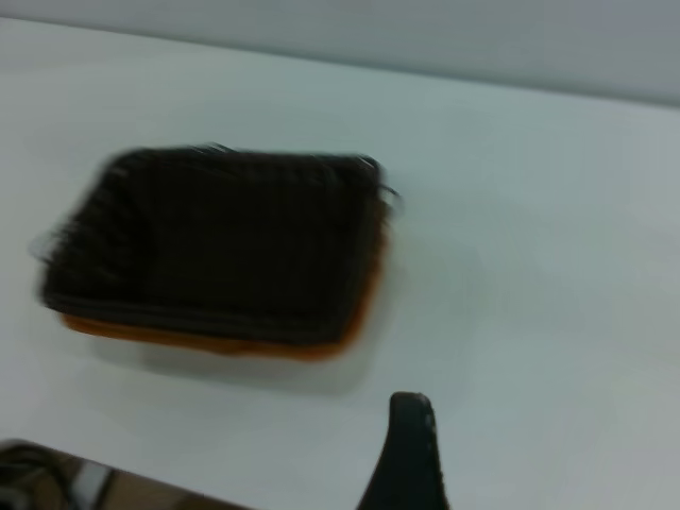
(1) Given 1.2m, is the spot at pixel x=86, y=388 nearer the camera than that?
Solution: yes
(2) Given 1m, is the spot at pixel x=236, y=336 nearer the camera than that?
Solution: yes
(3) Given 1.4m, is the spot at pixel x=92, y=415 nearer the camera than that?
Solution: yes
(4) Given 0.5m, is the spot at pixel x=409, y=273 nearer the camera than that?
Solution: no
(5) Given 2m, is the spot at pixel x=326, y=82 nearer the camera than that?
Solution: yes
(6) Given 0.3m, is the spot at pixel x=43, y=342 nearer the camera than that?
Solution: no
